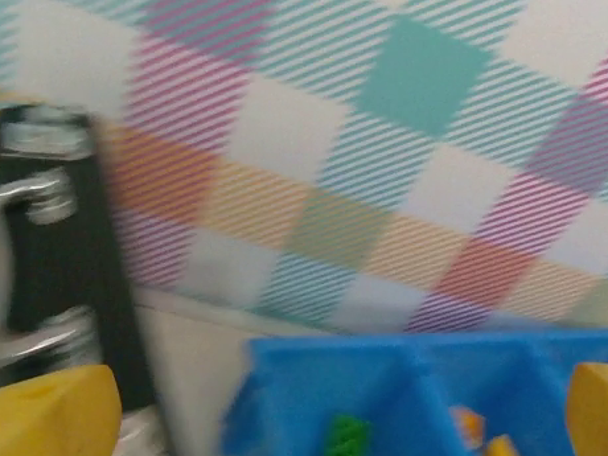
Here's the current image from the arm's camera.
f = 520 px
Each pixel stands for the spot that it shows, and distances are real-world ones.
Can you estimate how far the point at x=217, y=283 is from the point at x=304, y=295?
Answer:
Roughly 0.095 m.
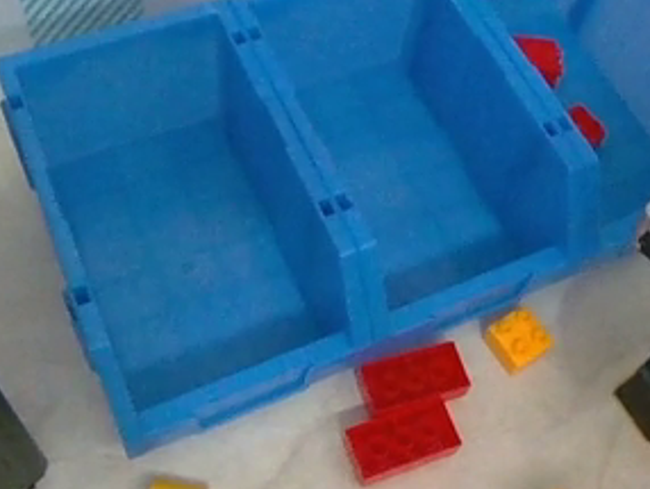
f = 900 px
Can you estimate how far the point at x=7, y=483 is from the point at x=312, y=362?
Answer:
Roughly 0.175 m.
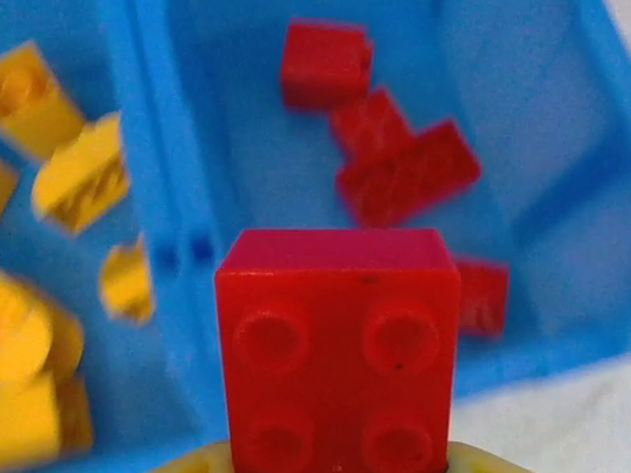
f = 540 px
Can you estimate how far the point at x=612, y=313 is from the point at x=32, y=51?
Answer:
Roughly 0.275 m.
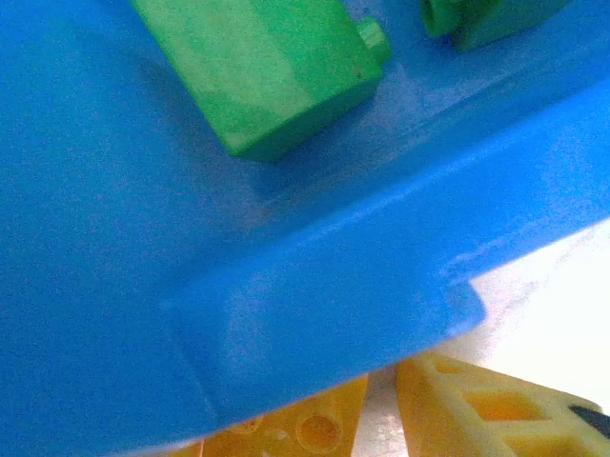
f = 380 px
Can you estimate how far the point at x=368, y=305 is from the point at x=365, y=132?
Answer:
Roughly 0.053 m.
